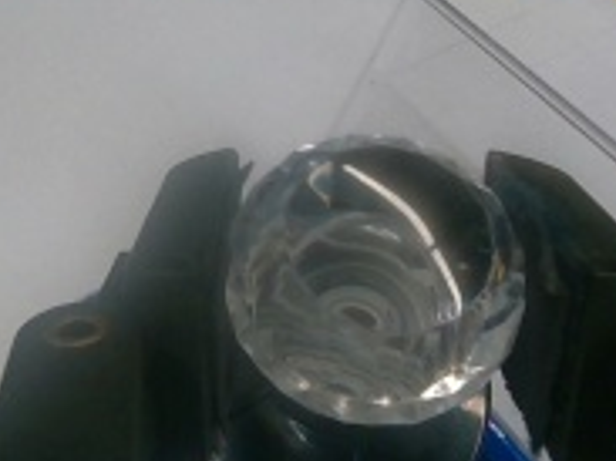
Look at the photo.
What's the z-distance of the spot at pixel (365, 55) from the camera? Tell me briefly.
The camera is separated from the spot at pixel (365, 55) by 0.326 m.
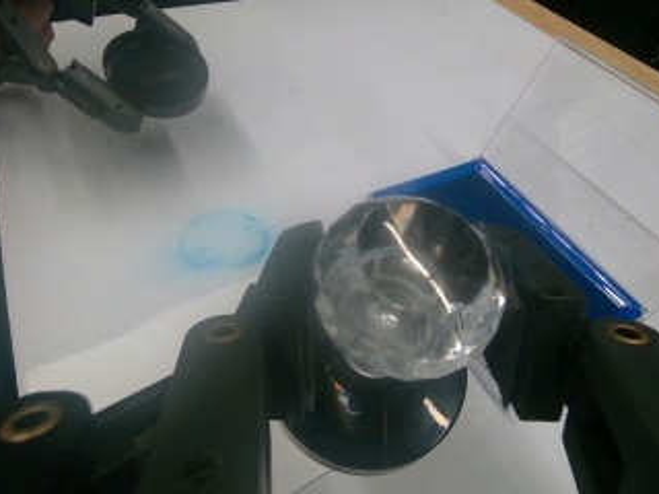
What's the z-distance of the spot at pixel (215, 248) from the camera? Tell me briefly.
The camera is separated from the spot at pixel (215, 248) by 0.252 m.
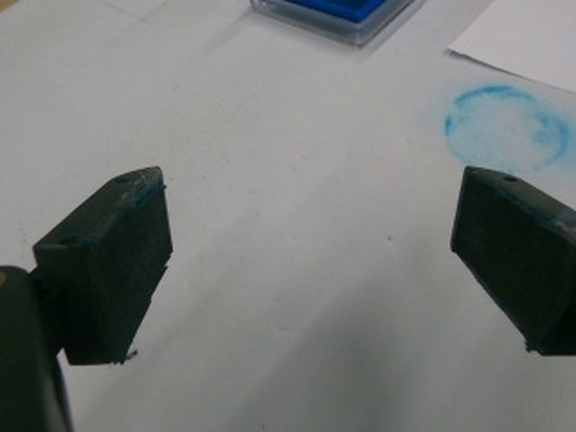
What's the z-distance of the spot at pixel (58, 308) from the camera? Tell me briefly.
The camera is separated from the spot at pixel (58, 308) by 0.070 m.
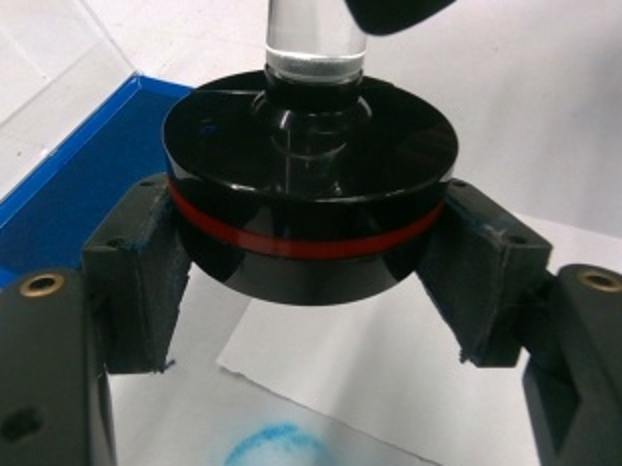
What's the z-distance of the spot at pixel (555, 339) from the camera? Tell me briefly.
The camera is separated from the spot at pixel (555, 339) by 0.066 m.
